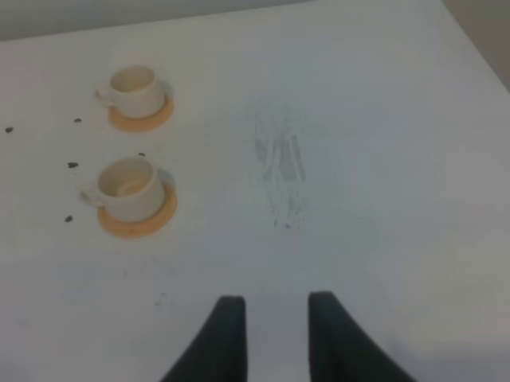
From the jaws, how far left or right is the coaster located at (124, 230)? Left by 11.6cm
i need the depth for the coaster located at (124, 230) 42.2cm
